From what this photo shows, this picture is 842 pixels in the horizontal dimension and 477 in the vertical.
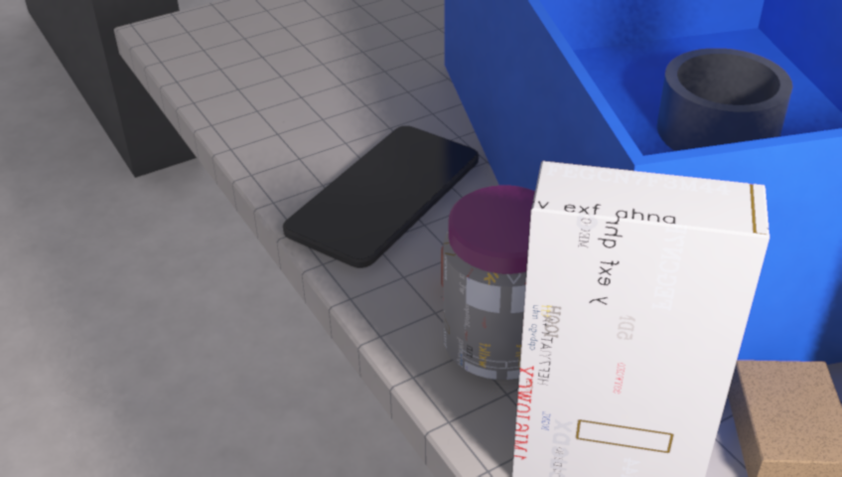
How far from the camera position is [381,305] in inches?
25.53

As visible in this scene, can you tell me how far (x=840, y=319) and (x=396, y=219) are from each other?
29.4 cm

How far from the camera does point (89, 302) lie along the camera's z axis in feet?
5.528

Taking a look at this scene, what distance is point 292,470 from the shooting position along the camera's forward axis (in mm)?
1413

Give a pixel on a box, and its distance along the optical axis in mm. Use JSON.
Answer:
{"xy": [632, 319], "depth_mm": 451}

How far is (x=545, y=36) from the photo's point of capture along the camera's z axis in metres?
0.581

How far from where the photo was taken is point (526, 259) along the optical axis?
0.536 metres

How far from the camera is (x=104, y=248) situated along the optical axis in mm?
1792

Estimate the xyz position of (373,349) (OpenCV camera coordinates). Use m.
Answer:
(-0.029, 0.068, 0.618)

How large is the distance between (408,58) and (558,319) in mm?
482

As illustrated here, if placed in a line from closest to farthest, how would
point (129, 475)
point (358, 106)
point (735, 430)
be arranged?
point (735, 430), point (358, 106), point (129, 475)

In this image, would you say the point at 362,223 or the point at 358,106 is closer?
the point at 362,223

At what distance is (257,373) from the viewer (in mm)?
1556

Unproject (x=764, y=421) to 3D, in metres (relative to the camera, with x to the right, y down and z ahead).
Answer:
(0.183, 0.098, 0.535)

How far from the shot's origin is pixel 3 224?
185.1 cm

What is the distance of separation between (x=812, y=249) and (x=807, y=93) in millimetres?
341

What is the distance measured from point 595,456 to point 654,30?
19.70 inches
